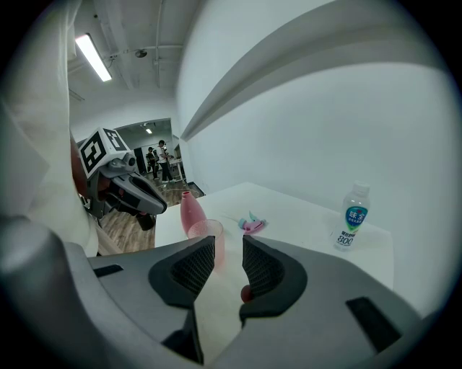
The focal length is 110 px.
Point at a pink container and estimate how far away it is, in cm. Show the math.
Pixel: (191, 212)
Opposite edges: (180, 214), (200, 207)
Span in pixels = √((200 - 180)² + (214 - 207)²) = 21 px
True span ≈ 6.4 cm
Depth = focal length · true span / span in pixels = 110 · 6.4 / 21 = 33.5 cm
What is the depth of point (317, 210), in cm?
36.0
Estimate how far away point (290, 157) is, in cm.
50.8
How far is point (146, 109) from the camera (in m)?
2.316
